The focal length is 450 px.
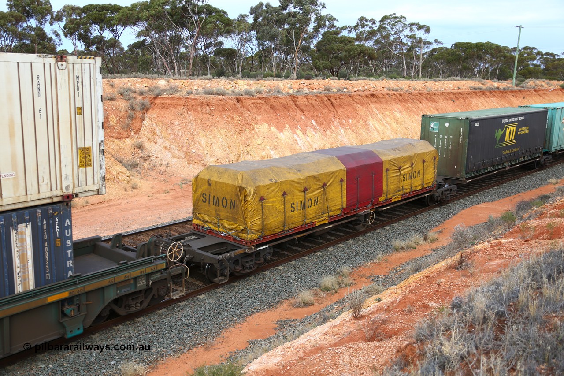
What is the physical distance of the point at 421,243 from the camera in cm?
1523

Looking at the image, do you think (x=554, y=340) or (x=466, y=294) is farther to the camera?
(x=466, y=294)

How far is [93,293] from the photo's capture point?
8.71m

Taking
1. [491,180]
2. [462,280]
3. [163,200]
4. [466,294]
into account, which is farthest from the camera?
[491,180]

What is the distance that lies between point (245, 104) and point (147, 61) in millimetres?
35531

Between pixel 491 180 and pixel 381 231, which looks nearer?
pixel 381 231

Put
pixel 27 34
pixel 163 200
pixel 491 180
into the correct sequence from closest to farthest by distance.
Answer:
pixel 163 200 → pixel 491 180 → pixel 27 34

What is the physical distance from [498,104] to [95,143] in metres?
55.2

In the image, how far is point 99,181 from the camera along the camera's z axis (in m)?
8.97

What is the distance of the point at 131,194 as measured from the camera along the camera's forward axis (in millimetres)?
21094

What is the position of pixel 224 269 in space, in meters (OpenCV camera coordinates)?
(-1.48, 2.11, 11.70)

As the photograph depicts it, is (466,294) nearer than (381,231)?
Yes

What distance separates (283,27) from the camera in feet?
194

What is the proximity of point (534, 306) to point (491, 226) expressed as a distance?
10656 mm

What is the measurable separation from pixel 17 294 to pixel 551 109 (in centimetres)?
2960

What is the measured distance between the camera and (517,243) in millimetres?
10719

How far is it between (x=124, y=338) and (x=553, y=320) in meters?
7.45

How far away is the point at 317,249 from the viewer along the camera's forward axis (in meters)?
14.2

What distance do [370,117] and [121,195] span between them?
74.2 ft

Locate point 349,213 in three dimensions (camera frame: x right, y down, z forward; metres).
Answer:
(2.22, 0.84, 15.00)

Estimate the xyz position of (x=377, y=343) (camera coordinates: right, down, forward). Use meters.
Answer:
(1.39, 2.27, 6.61)

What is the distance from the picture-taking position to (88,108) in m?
8.55

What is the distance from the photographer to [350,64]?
65375 mm
